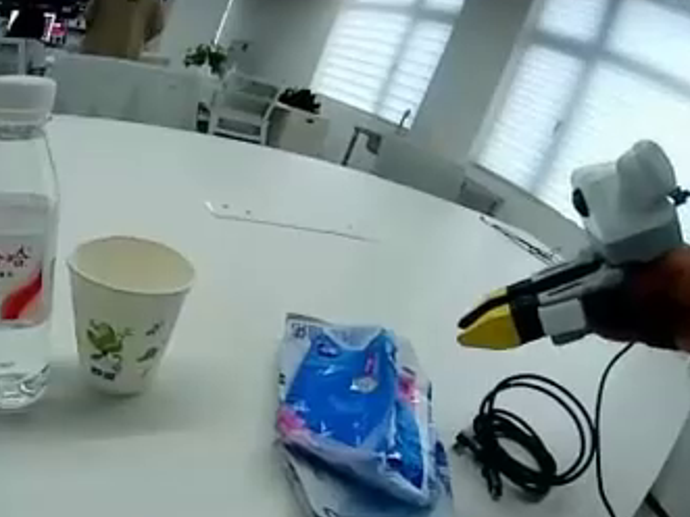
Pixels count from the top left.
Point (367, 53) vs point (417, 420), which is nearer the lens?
point (417, 420)
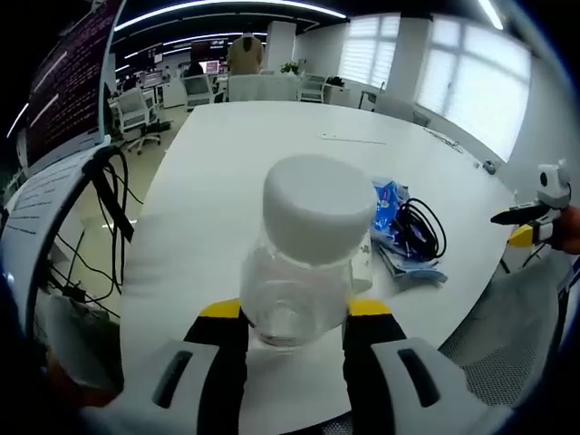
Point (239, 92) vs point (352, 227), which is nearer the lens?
point (352, 227)
